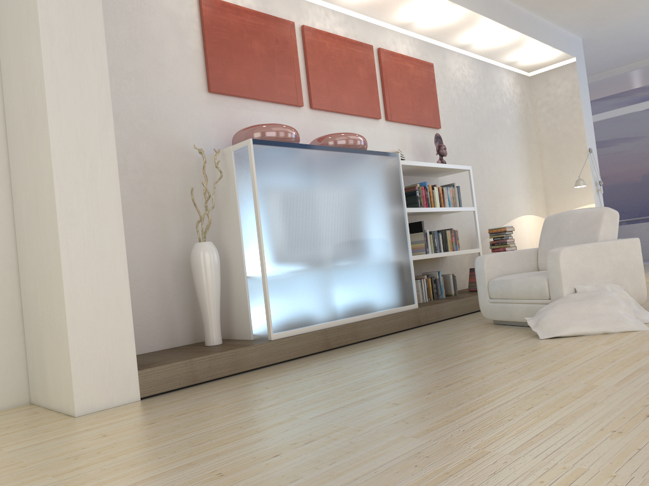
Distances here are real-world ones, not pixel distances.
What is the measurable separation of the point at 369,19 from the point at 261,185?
3079 millimetres

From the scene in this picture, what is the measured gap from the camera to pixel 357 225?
4.54 metres

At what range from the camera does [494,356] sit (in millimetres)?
3235

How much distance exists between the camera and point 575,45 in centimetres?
821

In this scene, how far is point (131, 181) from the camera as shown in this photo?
396 centimetres

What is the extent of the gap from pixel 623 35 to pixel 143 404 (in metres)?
8.72

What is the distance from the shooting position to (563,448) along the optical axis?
5.55ft

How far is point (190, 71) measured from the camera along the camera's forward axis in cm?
440

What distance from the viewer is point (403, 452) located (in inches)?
71.4

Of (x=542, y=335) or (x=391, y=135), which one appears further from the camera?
(x=391, y=135)

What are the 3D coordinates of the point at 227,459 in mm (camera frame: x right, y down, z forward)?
(-334, 749, 1945)

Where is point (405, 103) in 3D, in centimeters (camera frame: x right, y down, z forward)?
(90, -156, 627)

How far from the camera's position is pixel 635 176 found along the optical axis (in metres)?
14.1

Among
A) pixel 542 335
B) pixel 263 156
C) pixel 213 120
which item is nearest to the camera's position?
pixel 542 335

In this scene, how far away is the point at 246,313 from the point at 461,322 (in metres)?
2.00

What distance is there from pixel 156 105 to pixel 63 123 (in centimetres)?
125

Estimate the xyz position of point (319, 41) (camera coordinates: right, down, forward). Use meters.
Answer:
(-0.05, -1.94, 5.41)

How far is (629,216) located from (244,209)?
13.0 meters

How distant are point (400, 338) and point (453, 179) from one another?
309 centimetres

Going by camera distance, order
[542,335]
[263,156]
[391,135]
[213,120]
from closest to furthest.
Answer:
[542,335] → [263,156] → [213,120] → [391,135]

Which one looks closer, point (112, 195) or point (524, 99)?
point (112, 195)

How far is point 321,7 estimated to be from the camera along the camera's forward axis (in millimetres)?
5527

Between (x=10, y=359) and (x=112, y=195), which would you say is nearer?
(x=112, y=195)
